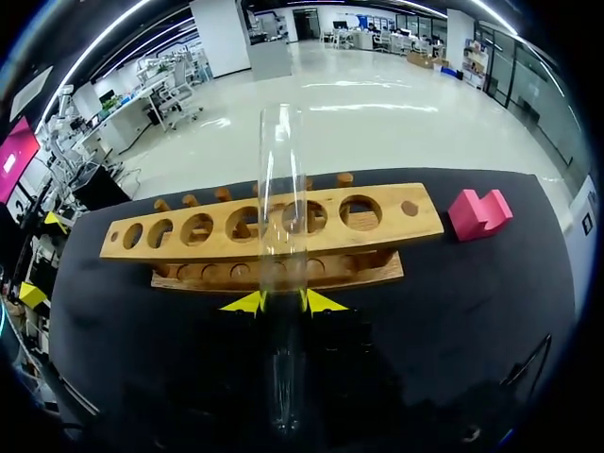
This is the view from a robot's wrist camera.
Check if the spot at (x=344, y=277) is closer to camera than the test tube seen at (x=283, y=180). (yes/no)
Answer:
No.
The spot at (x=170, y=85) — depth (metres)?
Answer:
Roughly 2.159 m.
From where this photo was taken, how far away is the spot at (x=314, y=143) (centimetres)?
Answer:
Roughly 156.3 cm.
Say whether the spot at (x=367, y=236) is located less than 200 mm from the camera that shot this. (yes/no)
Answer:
Yes.
